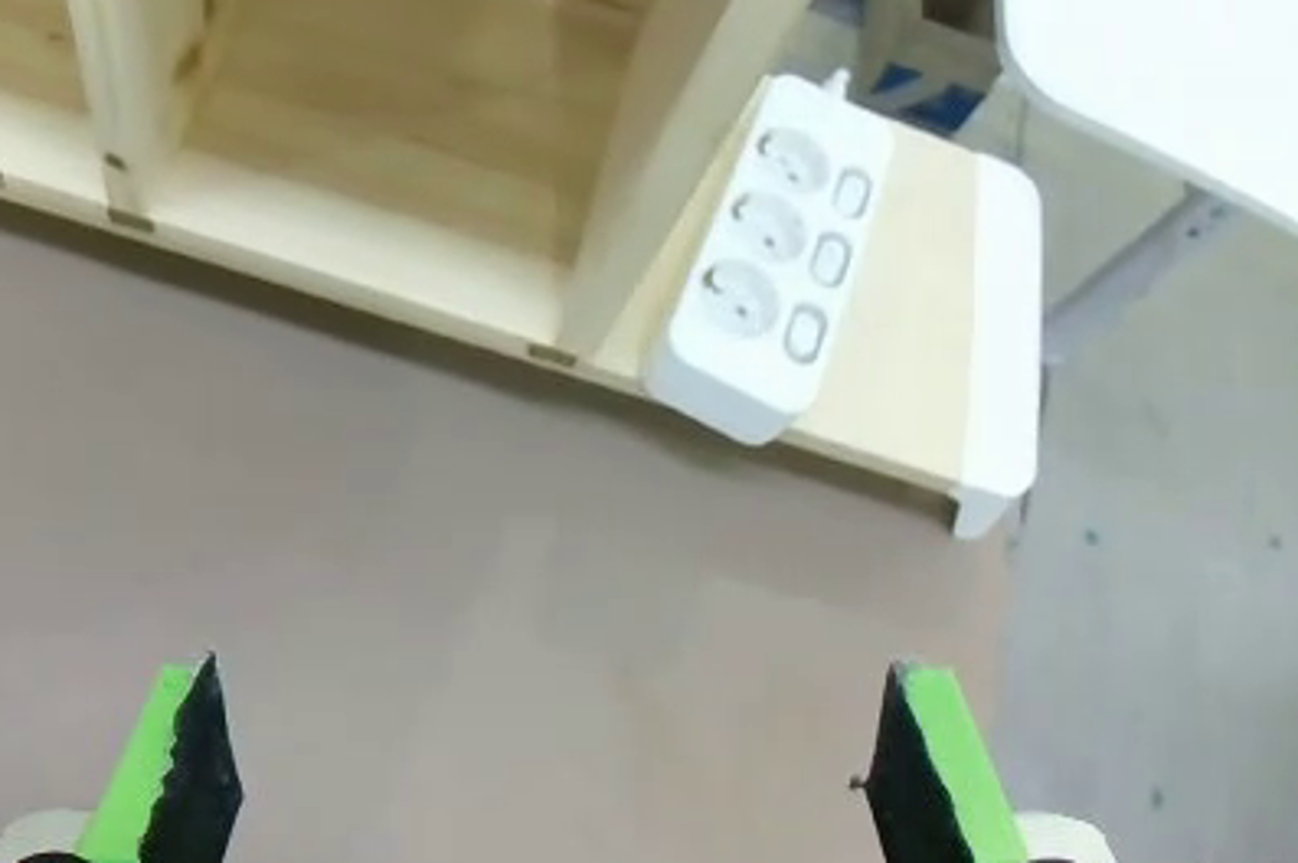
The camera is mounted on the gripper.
Could a parallel gripper set to 30 millimetres close around the white power strip? Answer yes or no. Answer: no
I'd like the distance from the camera to the white power strip. Answer: 483 millimetres or so.
